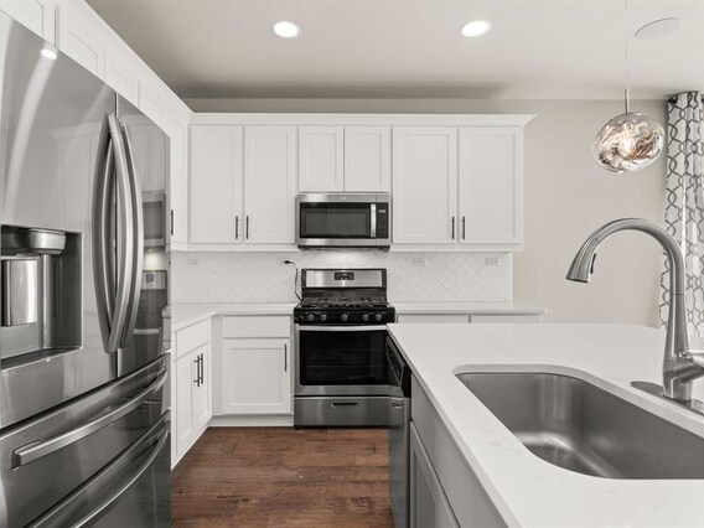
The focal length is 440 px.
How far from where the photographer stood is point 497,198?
347 cm

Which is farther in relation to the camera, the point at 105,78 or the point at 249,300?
the point at 249,300

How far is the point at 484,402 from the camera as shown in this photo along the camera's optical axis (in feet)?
4.12

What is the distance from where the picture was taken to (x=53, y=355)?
1023mm

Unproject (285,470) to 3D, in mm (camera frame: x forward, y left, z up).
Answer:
(2549, 388, -1205)

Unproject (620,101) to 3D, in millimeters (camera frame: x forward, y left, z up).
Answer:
(3914, -2377, 1445)

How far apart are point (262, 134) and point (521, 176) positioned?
2061 millimetres

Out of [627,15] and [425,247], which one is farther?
[425,247]

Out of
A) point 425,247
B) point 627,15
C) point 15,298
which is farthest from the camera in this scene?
point 425,247

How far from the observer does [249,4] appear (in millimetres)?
2488

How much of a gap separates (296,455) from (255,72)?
2.75 metres

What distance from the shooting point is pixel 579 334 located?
174 centimetres

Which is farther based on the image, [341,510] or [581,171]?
[581,171]

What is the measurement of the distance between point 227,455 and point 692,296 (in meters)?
3.90

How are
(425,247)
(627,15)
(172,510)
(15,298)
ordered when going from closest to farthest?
(15,298), (172,510), (627,15), (425,247)

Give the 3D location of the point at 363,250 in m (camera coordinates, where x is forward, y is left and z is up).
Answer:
(3.72, -0.10, 0.11)

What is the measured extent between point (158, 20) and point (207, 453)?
8.85ft

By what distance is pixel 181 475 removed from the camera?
2475 millimetres

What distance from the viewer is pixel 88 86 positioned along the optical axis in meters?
1.13

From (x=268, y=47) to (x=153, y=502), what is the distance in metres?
2.71

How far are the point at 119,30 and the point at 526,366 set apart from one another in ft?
9.95

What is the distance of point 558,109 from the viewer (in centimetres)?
391

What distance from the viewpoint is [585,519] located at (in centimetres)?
49
